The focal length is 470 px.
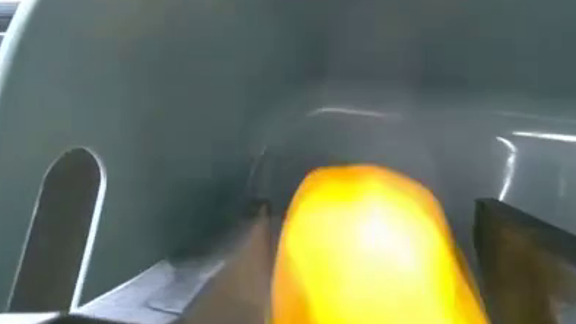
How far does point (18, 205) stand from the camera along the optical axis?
0.09 metres

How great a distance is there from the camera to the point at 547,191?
124 millimetres

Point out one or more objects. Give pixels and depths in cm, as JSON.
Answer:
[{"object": "yellow lemon", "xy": [371, 291], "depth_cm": 9.5}]

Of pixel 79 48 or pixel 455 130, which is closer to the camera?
pixel 79 48

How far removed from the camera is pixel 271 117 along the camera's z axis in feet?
0.47

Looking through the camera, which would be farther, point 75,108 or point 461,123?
point 461,123

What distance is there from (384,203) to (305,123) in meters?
0.05

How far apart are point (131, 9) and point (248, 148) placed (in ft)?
0.19

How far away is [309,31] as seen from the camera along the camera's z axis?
0.387 ft

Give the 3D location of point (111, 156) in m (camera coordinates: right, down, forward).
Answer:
(-0.036, -0.001, 0.103)

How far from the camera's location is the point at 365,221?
0.10 m

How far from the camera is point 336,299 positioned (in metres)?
0.10

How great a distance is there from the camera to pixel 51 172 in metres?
0.09

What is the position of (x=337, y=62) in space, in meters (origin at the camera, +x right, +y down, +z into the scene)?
(0.014, -0.028, 0.129)

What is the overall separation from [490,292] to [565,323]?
2.5 centimetres

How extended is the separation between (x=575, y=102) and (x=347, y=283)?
0.258 ft

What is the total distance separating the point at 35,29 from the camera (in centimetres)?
8.2

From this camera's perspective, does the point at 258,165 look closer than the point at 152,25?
No
